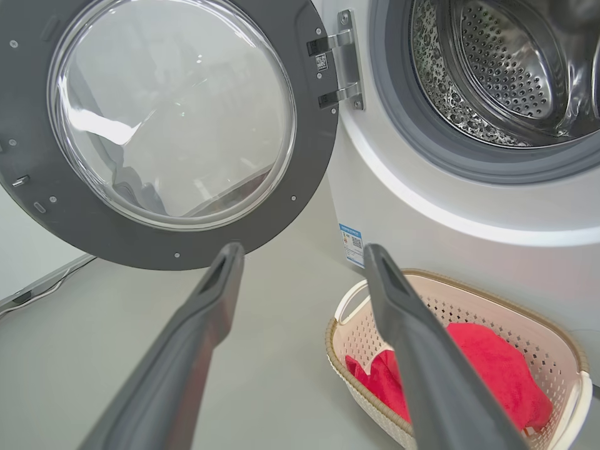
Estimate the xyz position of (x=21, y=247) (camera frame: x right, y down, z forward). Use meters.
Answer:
(-0.906, 0.072, 0.928)

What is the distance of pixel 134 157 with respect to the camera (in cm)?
37.6

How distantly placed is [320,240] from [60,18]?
0.766 m

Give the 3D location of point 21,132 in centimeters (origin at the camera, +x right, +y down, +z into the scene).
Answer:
(-30.8, -10.3, 32.2)

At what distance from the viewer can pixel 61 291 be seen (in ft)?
3.364

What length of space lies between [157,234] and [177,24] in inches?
10.25

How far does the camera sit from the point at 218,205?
0.449 meters

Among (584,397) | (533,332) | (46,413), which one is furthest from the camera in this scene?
(46,413)

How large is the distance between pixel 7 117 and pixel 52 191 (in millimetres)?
87

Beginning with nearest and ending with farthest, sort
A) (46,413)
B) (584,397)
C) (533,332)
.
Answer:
(584,397)
(533,332)
(46,413)

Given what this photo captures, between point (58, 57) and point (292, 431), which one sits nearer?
point (58, 57)

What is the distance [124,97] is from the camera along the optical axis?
0.351 metres

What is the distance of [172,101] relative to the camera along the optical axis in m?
0.377

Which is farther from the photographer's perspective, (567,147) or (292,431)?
(292,431)

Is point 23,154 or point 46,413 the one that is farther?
point 46,413

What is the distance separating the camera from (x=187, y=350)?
7.2 centimetres

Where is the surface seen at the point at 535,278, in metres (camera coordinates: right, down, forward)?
(0.311, 0.071, 0.402)

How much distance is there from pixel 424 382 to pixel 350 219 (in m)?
0.590

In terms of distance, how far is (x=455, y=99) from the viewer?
70.7cm

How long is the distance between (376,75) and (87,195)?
1.396 ft

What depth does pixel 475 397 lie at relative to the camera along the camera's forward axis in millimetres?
61

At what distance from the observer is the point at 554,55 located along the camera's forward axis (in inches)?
23.28

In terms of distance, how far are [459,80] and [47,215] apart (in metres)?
0.826
